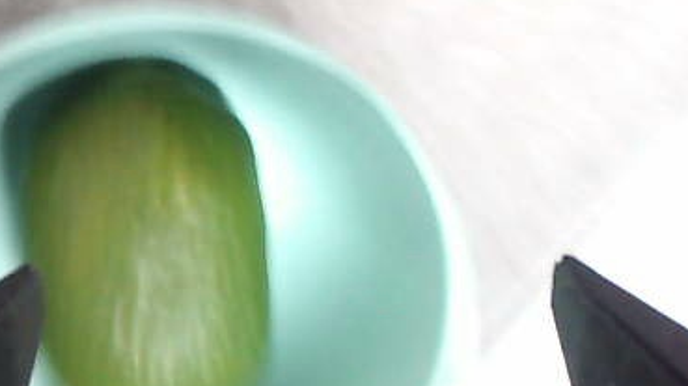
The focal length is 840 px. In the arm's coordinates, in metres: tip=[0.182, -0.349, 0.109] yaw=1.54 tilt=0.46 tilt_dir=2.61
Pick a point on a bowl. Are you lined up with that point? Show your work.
Bowl: at (381, 248)
Spot straight below the gripper: (254, 241)
Offset right in the image ~ 0.031 m
Offset up in the image ~ -0.005 m
Image right, in the arm's axes = (cos(yaw), sin(yaw)) = (cos(1.54), sin(1.54)) = (0.031, 1.000)
Image up, in the arm's axes = (-sin(yaw), cos(yaw)) = (-1.000, 0.031)
Move = offset right * image right + offset up * image up = 0.031 * (0.031, 1.000) + (-0.005) * (-1.000, 0.031) = (0.006, 0.031) m
Target = tip + move = (0.182, -0.349) + (0.006, 0.031) = (0.188, -0.318) m
Length of the move = sqrt(0.006**2 + 0.031**2) = 0.032 m
Lined up (within 0.02 m)? 0.032 >= 0.02, so no
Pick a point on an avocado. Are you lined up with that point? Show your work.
Avocado: at (148, 278)
Spot straight below the gripper: (254, 241)
Offset right in the image ~ -0.021 m
Offset up in the image ~ -0.006 m
Image right, in the arm's axes = (cos(yaw), sin(yaw)) = (cos(1.54), sin(1.54)) = (0.031, 1.000)
Image up, in the arm's axes = (-sin(yaw), cos(yaw)) = (-1.000, 0.031)
Move = offset right * image right + offset up * image up = -0.021 * (0.031, 1.000) + (-0.006) * (-1.000, 0.031) = (0.005, -0.021) m
Target = tip + move = (0.182, -0.349) + (0.005, -0.021) = (0.187, -0.370) m
Length of the move = sqrt(0.005**2 + (-0.021)**2) = 0.022 m
Lined up (within 0.02 m)? 0.022 >= 0.02, so no
